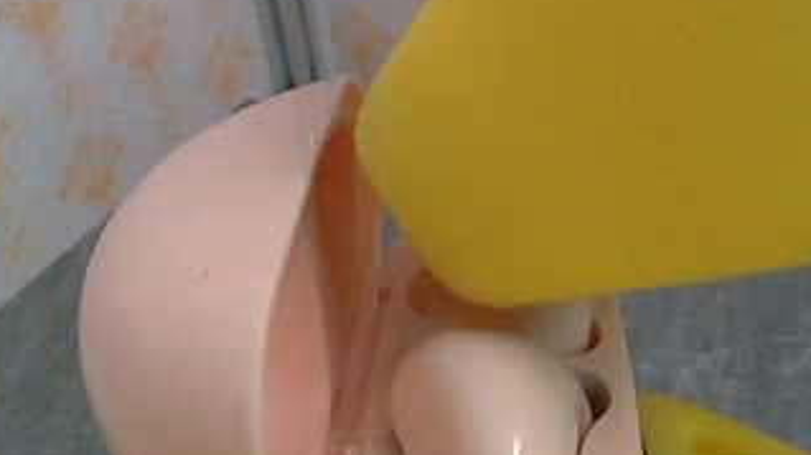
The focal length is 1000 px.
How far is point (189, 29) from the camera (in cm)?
71.8
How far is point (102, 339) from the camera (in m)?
0.059
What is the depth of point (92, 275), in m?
0.062
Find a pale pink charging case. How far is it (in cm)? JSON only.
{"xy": [247, 324], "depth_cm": 5.5}
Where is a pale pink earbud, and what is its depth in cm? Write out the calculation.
Pixel: (489, 413)
Edge pixels: (400, 447), (578, 447)
Apparent span = 578 - 400 = 178 px
Actual span ≈ 1.1 cm
Distance from the camera = focal length · actual span / apparent span = 1000 · 1.1 / 178 = 6.2 cm
